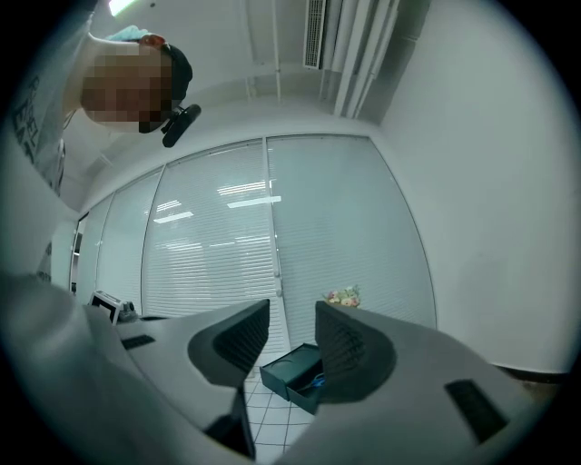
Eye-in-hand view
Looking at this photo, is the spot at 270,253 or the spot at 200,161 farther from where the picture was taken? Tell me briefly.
That's the spot at 200,161.
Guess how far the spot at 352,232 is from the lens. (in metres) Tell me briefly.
Close to 0.852 m.
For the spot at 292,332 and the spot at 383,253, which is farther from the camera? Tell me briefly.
My answer is the spot at 383,253.
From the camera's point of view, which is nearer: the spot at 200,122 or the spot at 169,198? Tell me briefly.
I'd say the spot at 169,198.
